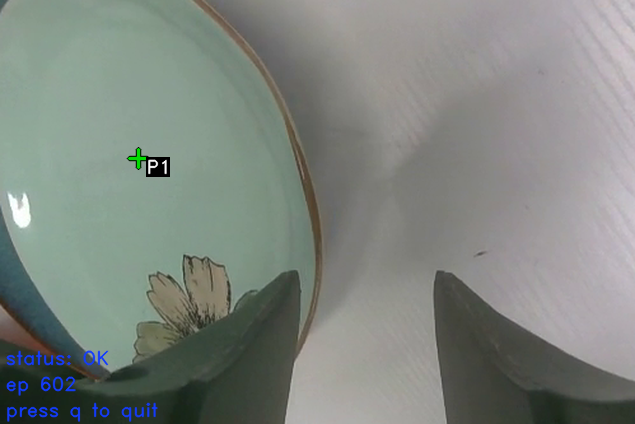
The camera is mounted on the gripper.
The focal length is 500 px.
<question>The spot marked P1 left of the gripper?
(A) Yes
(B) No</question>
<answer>A</answer>
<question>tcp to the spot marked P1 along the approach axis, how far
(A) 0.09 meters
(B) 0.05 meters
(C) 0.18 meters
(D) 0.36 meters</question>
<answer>A</answer>
